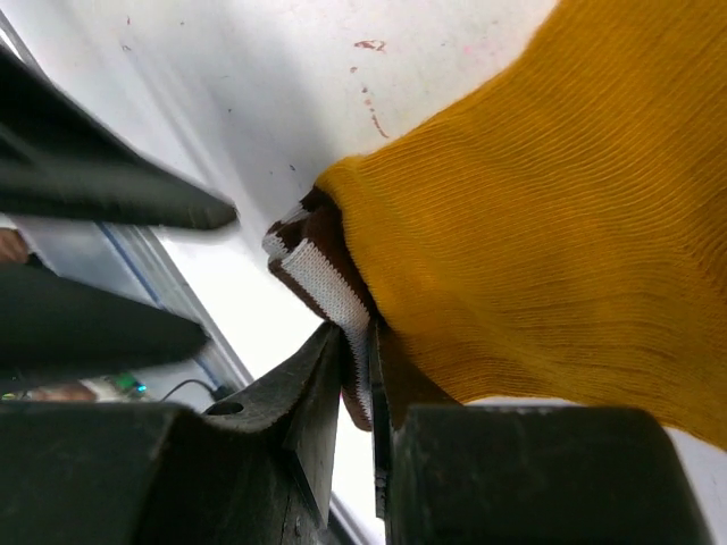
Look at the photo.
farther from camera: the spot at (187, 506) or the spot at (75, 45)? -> spot at (75, 45)
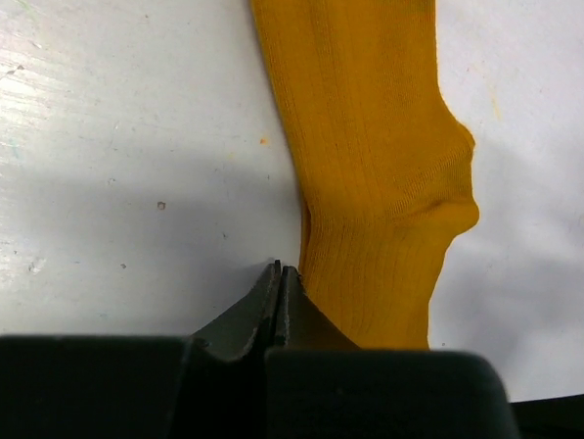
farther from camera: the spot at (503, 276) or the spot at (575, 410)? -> spot at (503, 276)
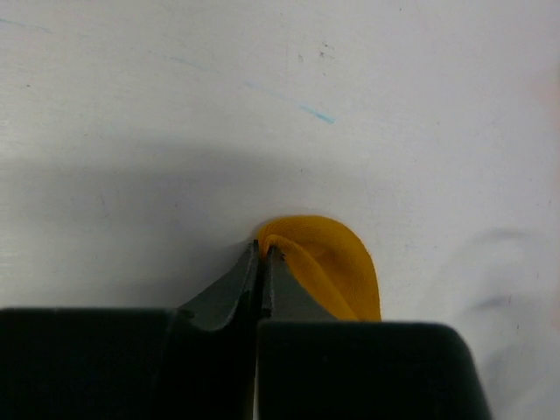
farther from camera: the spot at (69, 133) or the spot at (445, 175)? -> spot at (445, 175)
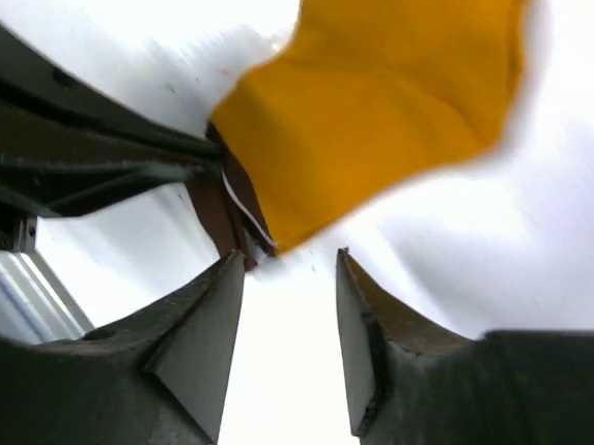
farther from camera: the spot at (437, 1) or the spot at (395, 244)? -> spot at (395, 244)
